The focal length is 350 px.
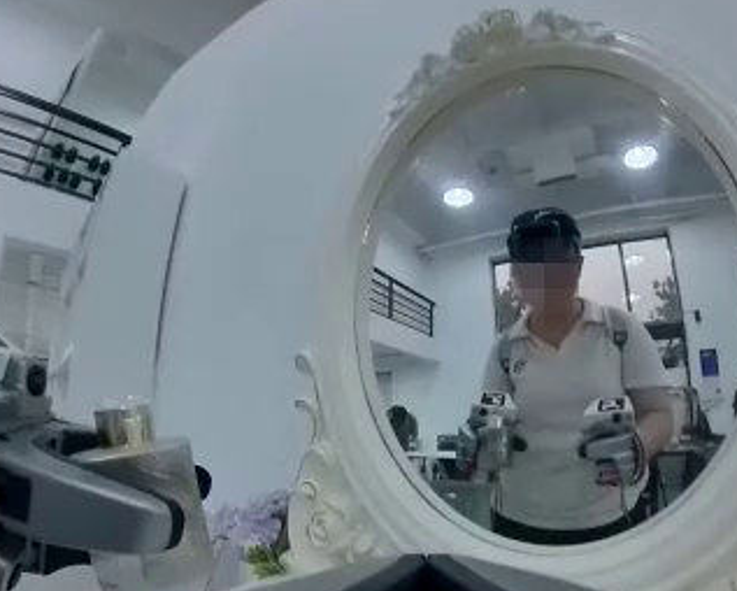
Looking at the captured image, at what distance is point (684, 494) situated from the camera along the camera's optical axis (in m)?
0.189

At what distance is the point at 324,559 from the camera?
1.185ft

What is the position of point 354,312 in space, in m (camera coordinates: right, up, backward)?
(-0.019, -0.023, -0.477)

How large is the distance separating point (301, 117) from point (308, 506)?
77.6 centimetres

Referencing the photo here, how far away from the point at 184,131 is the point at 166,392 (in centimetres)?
118.8

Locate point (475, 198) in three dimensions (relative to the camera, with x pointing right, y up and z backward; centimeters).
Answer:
(13.3, 12.7, -44.4)

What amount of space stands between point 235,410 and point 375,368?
35.1 cm

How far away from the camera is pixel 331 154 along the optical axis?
2.157ft

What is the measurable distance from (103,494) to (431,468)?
0.332m

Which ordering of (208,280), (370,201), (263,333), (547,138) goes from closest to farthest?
(547,138) → (370,201) → (263,333) → (208,280)

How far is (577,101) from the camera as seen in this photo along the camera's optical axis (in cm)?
38.5

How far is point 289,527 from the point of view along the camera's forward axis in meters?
0.412

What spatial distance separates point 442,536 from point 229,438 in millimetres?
500

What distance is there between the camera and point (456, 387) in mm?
383

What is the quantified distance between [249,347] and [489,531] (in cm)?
52.6

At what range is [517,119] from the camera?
0.433m

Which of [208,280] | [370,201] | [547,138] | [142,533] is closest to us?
[142,533]

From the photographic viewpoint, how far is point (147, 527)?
0.109 meters

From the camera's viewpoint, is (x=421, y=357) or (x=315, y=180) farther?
(x=315, y=180)

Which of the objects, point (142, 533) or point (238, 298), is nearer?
point (142, 533)

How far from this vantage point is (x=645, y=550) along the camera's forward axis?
172 millimetres

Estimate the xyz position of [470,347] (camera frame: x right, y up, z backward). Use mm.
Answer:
(117, -58, -389)
